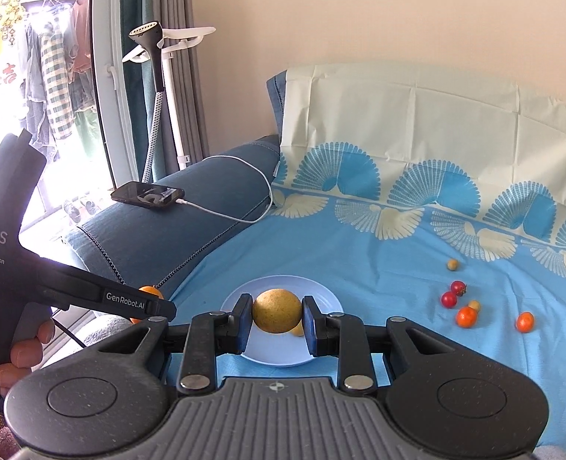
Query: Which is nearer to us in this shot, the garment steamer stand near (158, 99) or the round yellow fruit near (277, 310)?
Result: That's the round yellow fruit.
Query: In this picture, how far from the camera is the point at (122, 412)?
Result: I'd estimate 1.6 inches.
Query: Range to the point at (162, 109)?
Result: The depth is 35.0 inches.
